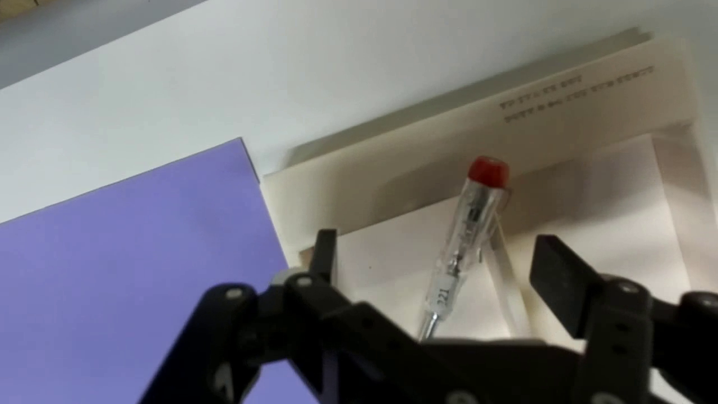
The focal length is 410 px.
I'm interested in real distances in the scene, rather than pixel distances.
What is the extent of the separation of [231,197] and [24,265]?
0.377 ft

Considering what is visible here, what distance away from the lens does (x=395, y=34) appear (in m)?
0.194

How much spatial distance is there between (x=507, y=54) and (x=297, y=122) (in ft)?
0.343

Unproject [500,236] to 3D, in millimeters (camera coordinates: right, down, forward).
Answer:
(66, 15, 195)

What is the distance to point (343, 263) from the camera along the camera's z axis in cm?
20.5

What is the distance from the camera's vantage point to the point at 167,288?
0.212m

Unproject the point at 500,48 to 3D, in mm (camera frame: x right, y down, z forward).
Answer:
(65, -73, 193)

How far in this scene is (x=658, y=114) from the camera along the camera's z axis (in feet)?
0.546

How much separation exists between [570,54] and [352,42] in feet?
0.335

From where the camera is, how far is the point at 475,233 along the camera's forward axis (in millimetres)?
167

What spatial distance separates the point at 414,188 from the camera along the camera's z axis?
17.4cm

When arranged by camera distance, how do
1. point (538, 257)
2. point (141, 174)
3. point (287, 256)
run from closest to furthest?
1. point (538, 257)
2. point (287, 256)
3. point (141, 174)

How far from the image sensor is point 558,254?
0.143 m

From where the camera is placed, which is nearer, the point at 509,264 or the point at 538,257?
the point at 538,257

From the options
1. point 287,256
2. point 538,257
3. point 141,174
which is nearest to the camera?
point 538,257

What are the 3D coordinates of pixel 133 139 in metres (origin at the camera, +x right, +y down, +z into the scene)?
(-0.113, -0.032, 0.203)

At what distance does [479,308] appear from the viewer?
0.205 m

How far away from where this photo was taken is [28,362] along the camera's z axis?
22.0cm

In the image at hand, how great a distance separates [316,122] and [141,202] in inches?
3.81

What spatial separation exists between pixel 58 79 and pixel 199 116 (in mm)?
71

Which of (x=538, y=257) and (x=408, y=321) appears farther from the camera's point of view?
(x=408, y=321)

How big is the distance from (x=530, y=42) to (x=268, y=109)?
0.419ft

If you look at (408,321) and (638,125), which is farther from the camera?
(408,321)
